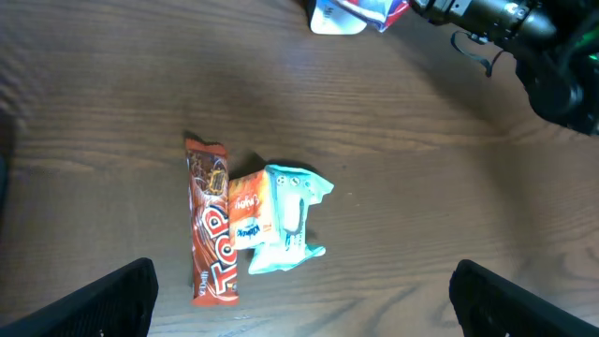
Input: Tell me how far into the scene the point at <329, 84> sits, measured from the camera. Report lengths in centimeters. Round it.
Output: 43 centimeters
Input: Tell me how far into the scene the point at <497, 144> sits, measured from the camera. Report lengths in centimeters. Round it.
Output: 49 centimeters
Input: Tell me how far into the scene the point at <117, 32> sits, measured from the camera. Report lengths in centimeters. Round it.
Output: 37 centimeters
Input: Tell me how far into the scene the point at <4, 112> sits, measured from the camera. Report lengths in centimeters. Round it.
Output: 32 centimeters
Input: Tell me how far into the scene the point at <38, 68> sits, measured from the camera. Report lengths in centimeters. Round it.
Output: 33 centimeters
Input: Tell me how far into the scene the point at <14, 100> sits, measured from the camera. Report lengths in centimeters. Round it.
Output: 32 centimeters
